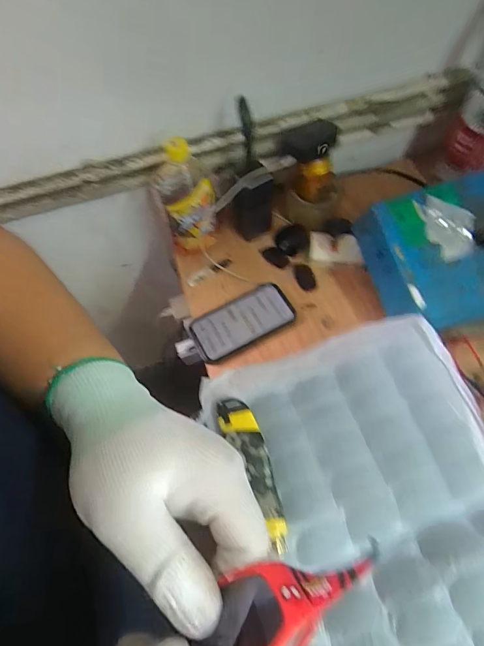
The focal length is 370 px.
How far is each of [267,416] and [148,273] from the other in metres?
0.52

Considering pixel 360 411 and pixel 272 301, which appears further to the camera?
pixel 272 301

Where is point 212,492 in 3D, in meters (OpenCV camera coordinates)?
(-0.014, 0.079, 0.171)

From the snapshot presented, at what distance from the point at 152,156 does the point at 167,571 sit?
55.0 centimetres

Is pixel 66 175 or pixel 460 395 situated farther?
pixel 66 175

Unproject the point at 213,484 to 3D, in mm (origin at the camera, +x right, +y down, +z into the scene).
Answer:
(-13, 76, 173)

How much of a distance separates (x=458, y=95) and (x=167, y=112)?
0.53 metres

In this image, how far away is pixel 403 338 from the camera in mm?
418

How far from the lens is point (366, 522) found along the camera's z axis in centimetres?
37.2

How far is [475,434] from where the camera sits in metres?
0.39

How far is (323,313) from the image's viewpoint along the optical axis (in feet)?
1.98

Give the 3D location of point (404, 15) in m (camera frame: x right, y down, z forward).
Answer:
(0.194, -0.367, 0.437)

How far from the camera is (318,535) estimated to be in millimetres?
367

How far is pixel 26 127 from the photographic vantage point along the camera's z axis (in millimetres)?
476

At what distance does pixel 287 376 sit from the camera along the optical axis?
0.43 m

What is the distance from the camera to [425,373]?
0.41m

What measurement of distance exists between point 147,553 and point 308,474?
270mm

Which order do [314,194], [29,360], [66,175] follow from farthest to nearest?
[314,194] > [66,175] > [29,360]

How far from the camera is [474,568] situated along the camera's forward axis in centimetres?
34.1

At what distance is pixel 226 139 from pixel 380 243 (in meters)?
0.29

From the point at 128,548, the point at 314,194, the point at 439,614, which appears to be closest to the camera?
the point at 128,548

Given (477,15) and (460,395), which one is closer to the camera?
(460,395)

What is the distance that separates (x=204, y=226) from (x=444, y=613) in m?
0.57
